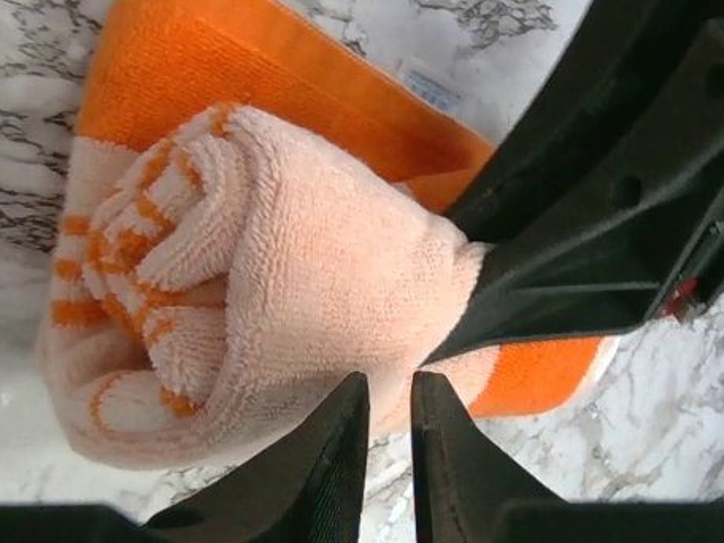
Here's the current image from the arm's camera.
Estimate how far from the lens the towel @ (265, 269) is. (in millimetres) 130 mm.
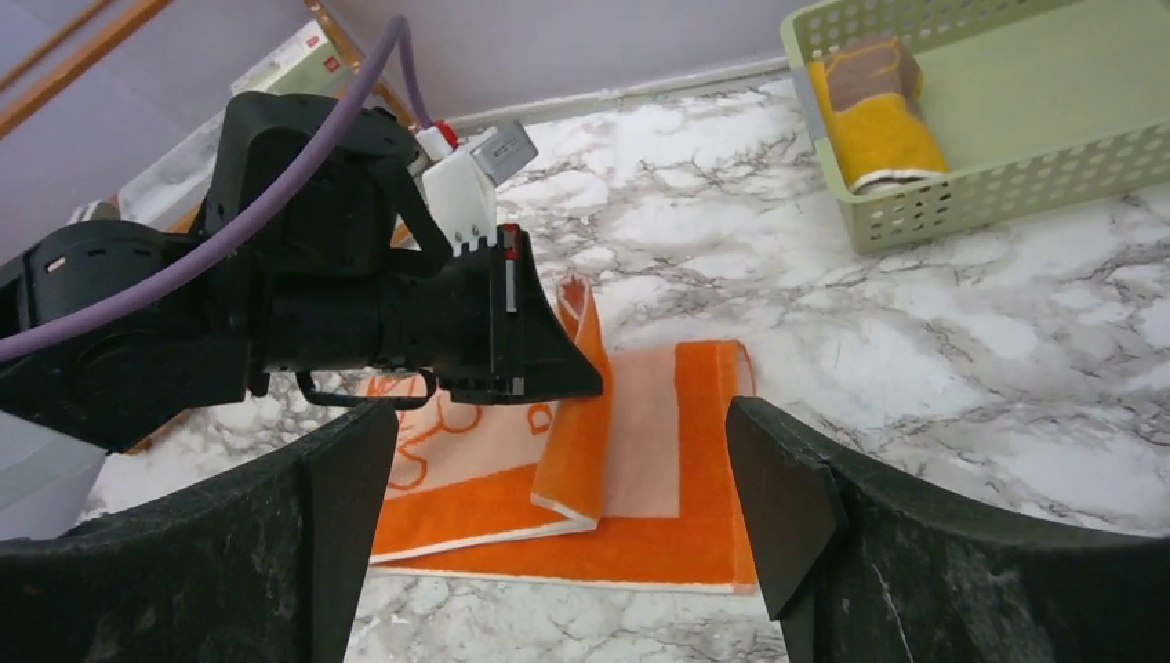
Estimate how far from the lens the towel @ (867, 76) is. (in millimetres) 451 mm.
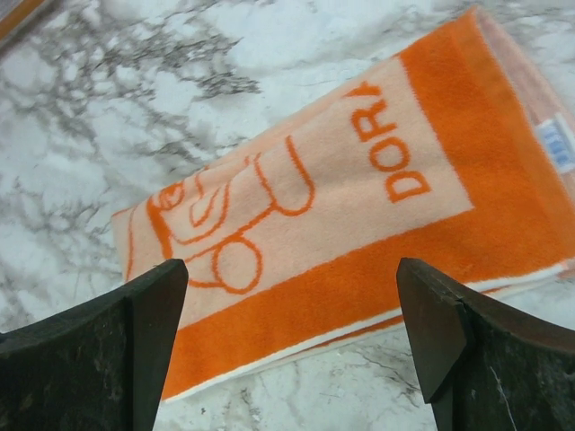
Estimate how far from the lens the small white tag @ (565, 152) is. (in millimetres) 231 mm.
